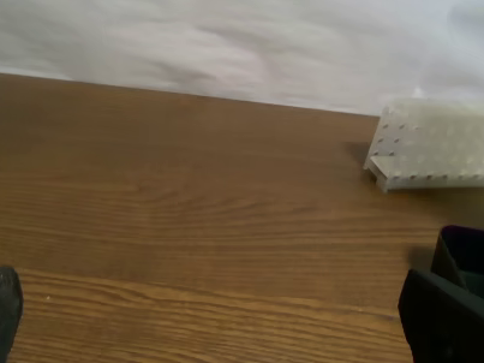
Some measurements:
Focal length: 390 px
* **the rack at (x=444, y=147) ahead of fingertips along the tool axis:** 0.339 m
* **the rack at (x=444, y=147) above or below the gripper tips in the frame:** above
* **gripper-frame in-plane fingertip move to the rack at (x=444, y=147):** right 0.248 m, then down 0.122 m
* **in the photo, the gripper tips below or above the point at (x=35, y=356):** above
